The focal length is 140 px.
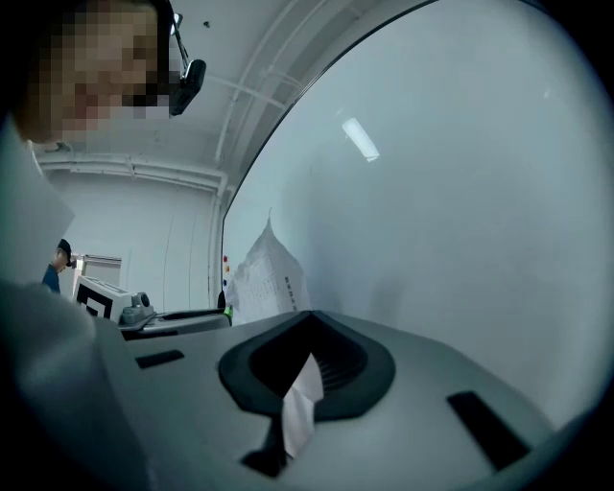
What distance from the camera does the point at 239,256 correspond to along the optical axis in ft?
1.261

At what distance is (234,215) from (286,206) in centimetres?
36.4

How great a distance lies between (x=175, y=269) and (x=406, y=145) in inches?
81.21

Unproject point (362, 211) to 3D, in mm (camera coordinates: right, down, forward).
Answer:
(48, -28, 122)

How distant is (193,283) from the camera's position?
54.59 inches

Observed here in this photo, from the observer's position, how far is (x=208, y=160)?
1.688 m

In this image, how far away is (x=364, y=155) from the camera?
12.3 cm

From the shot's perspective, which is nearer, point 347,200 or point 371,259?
point 371,259

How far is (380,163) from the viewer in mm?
111

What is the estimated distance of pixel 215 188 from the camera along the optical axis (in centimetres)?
176.0

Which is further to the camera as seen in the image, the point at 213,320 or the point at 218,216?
the point at 218,216

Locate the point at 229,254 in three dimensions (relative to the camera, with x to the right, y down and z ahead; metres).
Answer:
(-0.283, 0.041, 0.483)

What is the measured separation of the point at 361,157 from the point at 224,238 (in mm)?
632

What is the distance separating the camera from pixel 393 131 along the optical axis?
10.0cm

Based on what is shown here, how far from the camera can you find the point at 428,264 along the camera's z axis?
0.080m

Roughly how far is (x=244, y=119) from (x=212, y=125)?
2.234 ft
